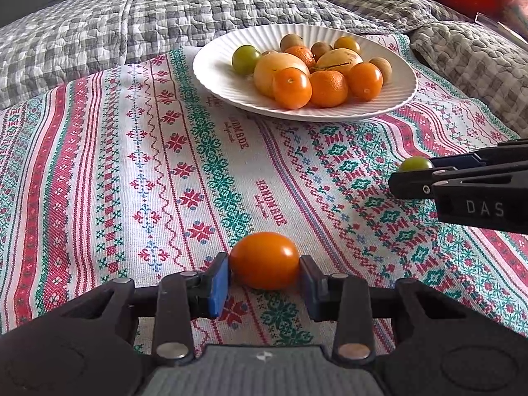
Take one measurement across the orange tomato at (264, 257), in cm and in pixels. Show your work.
Physical size: about 2.9 cm
Endpoints: (264, 231), (264, 290)
Apparent size = 290 - 231 = 59 px
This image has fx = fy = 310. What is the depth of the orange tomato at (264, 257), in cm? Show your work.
Depth = focal length * physical size / apparent size = 310 * 2.9 / 59 = 15.2 cm
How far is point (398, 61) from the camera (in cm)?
27.8
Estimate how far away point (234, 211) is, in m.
0.20
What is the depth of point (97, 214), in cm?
18.1
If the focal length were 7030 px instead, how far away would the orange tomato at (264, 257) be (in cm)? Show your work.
Depth = focal length * physical size / apparent size = 7030 * 2.9 / 59 = 345.5 cm
